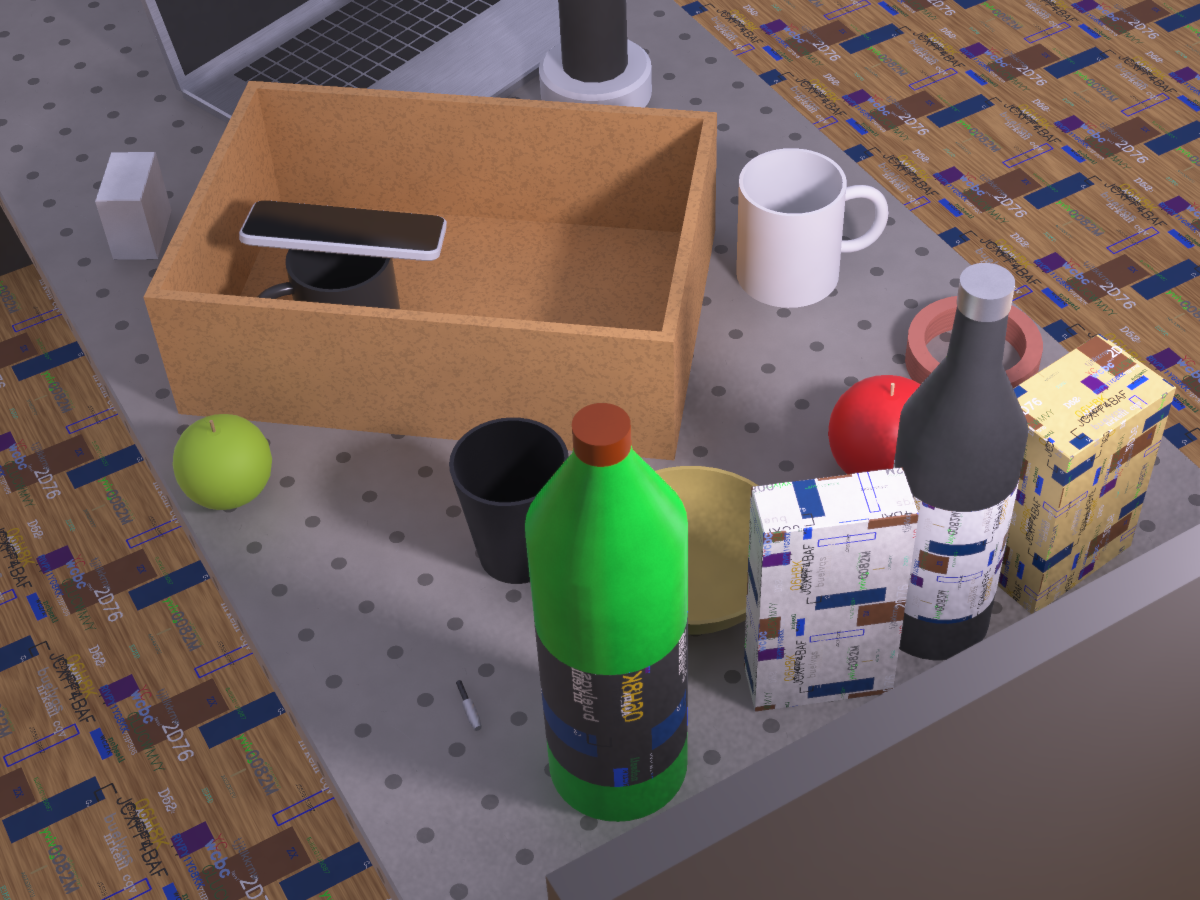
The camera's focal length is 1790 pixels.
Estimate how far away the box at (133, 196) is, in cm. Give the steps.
Physical size ≈ 8.8 cm
Endpoints: (133, 152), (133, 259)
Apparent size = 259 − 152 = 107 px
Distance from the camera = focal length × physical size / apparent size = 1790 × 8.8 / 107 = 147.2 cm
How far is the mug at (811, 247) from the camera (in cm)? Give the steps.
Physical size ≈ 11.9 cm
Endpoints: (810, 304), (814, 152)
Apparent size = √((814 − 810)² + (304 − 152)²) = 152 px
Distance from the camera = focal length × physical size / apparent size = 1790 × 11.9 / 152 = 140.1 cm
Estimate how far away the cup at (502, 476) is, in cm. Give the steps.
Physical size ≈ 9.8 cm
Endpoints: (478, 555), (521, 418)
Apparent size = √((521 − 478)² + (555 − 418)²) = 144 px
Distance from the camera = focal length × physical size / apparent size = 1790 × 9.8 / 144 = 121.8 cm
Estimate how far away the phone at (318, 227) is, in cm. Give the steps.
Physical size ≈ 14.9 cm
Endpoints: (245, 221), (443, 239)
Apparent size = √((443 − 245)² + (239 − 221)²) = 199 px
Distance from the camera = focal length × physical size / apparent size = 1790 × 14.9 / 199 = 134.0 cm
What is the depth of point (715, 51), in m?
1.65
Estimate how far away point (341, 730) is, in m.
1.16
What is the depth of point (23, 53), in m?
1.69
